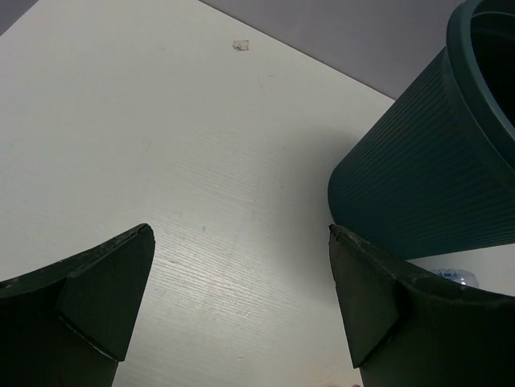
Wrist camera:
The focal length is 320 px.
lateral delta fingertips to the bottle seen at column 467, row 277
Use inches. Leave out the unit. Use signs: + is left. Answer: -11.2
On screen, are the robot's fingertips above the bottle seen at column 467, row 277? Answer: yes
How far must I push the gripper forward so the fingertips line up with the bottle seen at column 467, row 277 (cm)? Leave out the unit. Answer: 9.5
